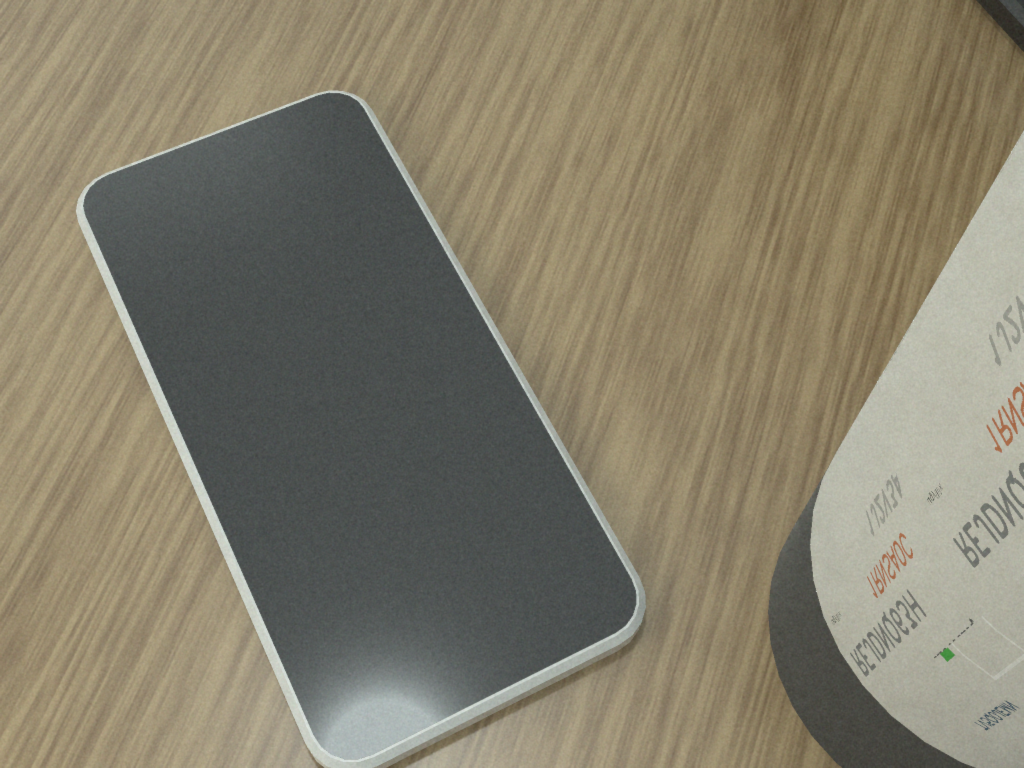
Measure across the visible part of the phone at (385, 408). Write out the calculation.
Physical size: about 7.2 cm
Opposite edges: (196, 491), (511, 354)
Size in pixels = sqrt((511 - 196)^2 + (491 - 354)^2) = 344 px
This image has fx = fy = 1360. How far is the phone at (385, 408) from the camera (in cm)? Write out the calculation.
Depth = focal length * physical size / size in pixels = 1360 * 7.2 / 344 = 28.5 cm
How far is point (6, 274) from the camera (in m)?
0.310
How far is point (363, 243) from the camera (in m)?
0.306
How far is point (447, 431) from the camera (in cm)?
28.6
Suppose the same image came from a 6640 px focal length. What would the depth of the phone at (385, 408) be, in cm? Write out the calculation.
Depth = focal length * physical size / size in pixels = 6640 * 7.2 / 344 = 139.0 cm
